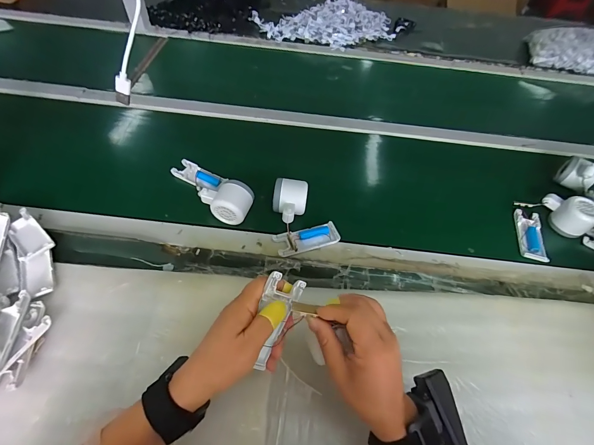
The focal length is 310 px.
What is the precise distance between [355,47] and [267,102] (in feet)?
1.023

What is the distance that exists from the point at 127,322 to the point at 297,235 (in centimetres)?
26.6

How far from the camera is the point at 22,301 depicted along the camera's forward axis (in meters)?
0.392

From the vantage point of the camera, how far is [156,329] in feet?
1.315

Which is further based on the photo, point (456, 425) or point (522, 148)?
point (522, 148)

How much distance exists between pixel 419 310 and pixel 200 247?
1.127ft

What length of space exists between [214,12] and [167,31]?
0.535ft

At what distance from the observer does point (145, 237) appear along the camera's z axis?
49.3 cm

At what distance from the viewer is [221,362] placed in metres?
0.267

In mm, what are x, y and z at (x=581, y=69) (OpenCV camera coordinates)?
(822, -442, 892)

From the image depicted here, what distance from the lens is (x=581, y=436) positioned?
0.361 meters

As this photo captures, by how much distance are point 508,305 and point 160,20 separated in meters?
1.119

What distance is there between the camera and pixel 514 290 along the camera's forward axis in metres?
0.468

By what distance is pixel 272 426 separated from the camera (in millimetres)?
356

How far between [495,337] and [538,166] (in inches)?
18.68

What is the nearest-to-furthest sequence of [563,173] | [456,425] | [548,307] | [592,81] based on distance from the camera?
1. [456,425]
2. [548,307]
3. [563,173]
4. [592,81]

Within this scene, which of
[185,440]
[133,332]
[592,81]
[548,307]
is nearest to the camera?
[185,440]

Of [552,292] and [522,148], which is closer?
[552,292]

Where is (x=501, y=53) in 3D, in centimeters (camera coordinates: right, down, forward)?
(70.5, -58.3, 106.4)

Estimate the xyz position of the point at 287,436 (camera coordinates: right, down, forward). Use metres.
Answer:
(-0.011, 0.245, 0.353)

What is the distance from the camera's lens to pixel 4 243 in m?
0.443

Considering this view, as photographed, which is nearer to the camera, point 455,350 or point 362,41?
point 455,350

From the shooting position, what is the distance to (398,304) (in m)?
0.447
